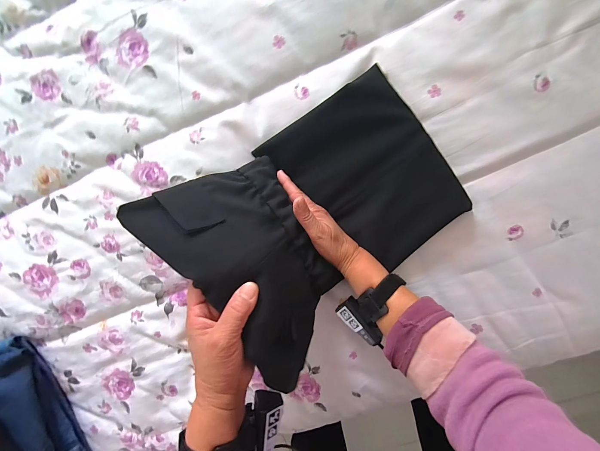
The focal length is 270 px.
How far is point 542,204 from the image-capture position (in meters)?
0.377

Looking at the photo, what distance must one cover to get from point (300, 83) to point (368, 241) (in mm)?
249

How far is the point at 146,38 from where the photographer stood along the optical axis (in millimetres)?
387

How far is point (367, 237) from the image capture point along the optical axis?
382 millimetres

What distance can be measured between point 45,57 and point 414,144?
0.573 metres

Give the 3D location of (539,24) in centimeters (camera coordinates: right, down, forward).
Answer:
(31.4, -26.4, 35.1)

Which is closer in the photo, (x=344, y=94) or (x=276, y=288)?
(x=276, y=288)

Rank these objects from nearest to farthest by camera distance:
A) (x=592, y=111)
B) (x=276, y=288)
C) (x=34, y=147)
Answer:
(x=276, y=288) < (x=592, y=111) < (x=34, y=147)

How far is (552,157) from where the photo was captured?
0.372 meters

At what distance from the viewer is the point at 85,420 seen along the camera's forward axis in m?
0.497

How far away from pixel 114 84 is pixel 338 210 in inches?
15.38

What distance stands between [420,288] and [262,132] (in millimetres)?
339

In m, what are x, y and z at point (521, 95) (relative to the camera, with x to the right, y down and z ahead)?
(0.301, -0.176, 0.362)

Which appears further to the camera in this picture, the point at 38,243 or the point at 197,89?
the point at 38,243

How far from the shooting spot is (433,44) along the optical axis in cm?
36.8

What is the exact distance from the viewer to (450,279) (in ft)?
1.329

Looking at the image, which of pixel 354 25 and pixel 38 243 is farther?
pixel 38 243

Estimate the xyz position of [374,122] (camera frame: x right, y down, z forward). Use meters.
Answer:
(0.100, -0.138, 0.360)

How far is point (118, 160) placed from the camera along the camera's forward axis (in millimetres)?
427

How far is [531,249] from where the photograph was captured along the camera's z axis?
38.6 centimetres

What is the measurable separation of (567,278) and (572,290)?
21 millimetres

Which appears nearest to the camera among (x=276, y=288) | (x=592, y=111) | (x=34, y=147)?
(x=276, y=288)

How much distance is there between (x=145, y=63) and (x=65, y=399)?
0.598 meters
